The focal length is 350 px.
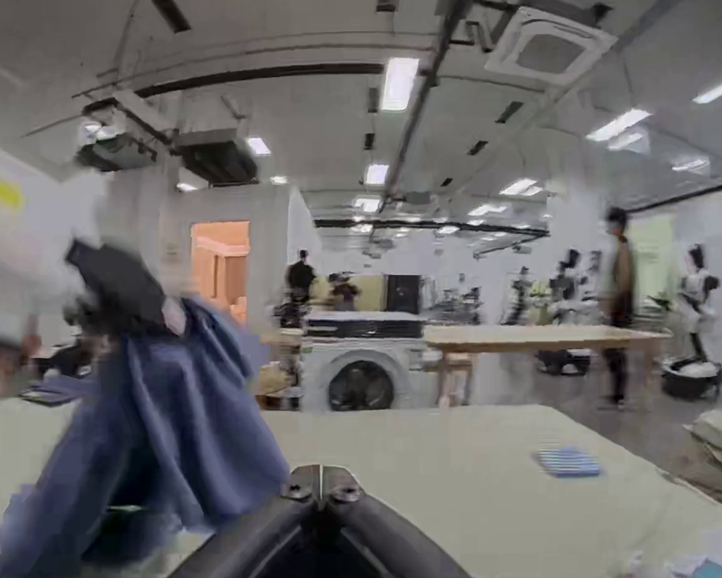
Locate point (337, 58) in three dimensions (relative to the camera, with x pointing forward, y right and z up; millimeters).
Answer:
(5406, -295, 4052)

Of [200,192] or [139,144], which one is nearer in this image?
[139,144]

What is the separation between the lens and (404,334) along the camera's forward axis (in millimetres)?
1657

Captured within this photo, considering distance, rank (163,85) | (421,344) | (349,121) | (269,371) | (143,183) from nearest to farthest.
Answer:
(421,344) → (269,371) → (163,85) → (143,183) → (349,121)

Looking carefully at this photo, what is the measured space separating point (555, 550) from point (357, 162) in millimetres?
9598

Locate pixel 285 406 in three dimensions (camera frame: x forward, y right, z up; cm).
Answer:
(188.4, -42.1, -66.3)

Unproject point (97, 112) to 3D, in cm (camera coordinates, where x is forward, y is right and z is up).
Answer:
(397.7, -392.3, 284.2)

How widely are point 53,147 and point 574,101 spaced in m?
10.736

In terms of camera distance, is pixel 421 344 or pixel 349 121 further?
pixel 349 121

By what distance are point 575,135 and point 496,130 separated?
2.588m

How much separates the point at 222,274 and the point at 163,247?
1.286 m

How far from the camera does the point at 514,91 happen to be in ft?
20.823

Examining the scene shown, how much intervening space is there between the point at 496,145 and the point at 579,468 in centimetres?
986.4

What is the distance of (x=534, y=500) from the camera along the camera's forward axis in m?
0.558

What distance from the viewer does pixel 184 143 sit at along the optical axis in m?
4.857

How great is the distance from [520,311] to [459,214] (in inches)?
134.55

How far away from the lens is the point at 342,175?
922.6cm

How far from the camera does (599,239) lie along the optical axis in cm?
582.0

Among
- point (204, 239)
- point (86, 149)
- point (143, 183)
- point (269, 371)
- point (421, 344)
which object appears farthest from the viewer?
point (204, 239)

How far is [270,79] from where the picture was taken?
6.181 meters

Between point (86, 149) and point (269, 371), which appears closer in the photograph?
point (269, 371)

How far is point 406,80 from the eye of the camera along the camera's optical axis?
143.79 inches

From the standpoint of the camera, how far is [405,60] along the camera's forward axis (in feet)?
10.674
